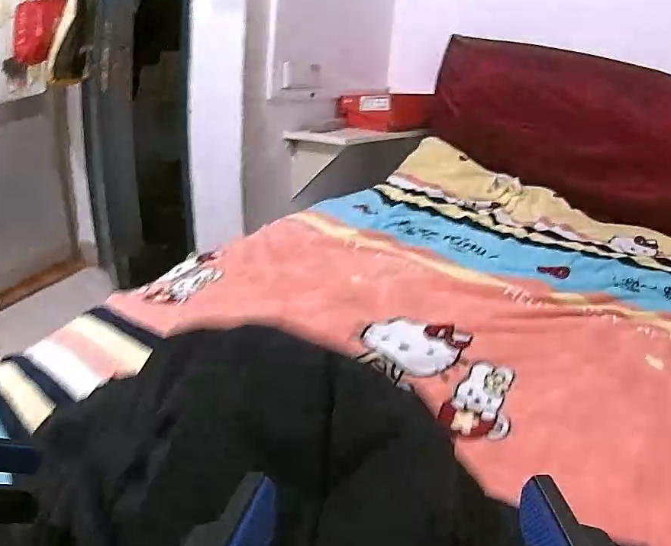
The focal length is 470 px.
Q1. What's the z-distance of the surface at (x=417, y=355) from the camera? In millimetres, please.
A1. Roughly 610 mm.

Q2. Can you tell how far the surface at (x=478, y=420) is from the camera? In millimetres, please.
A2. About 517 mm.

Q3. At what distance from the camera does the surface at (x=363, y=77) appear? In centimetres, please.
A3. Its depth is about 168.5 cm.

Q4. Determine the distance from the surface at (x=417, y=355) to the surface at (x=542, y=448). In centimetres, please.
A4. Around 20.7 cm.

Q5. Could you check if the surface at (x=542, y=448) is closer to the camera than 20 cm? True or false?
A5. False.

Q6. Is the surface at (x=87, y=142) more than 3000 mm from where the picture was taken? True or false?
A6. False.

